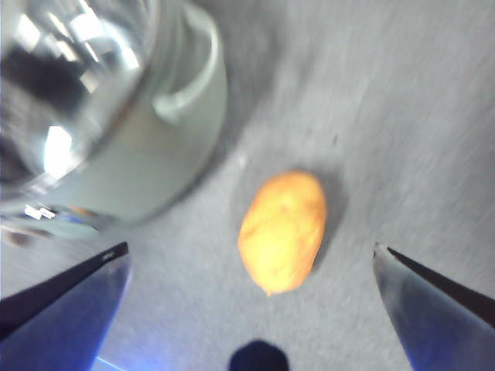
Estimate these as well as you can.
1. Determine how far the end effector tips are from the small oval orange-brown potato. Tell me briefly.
Around 115 millimeters, I'd say.
